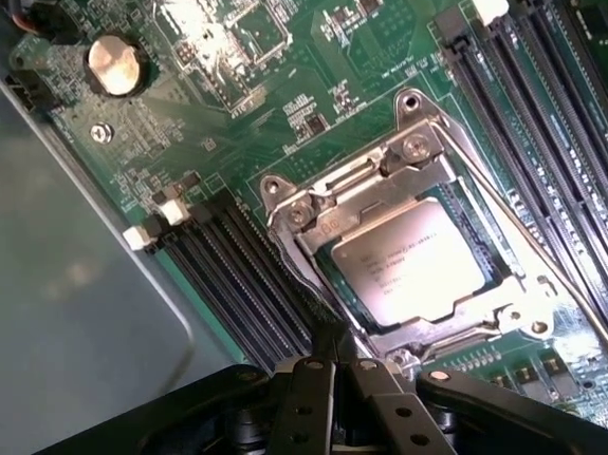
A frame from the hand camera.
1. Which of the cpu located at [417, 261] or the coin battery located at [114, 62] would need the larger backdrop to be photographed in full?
The cpu
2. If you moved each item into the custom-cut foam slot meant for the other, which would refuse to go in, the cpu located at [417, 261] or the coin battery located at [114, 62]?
The cpu
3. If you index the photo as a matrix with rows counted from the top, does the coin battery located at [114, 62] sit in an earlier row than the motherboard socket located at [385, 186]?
Yes
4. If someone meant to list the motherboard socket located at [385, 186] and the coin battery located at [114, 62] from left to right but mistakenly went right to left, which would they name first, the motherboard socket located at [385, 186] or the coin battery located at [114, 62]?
The motherboard socket
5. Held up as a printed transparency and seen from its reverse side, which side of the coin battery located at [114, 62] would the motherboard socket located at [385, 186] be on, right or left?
Left
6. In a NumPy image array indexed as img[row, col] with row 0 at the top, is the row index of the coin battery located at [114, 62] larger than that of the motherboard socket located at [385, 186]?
No
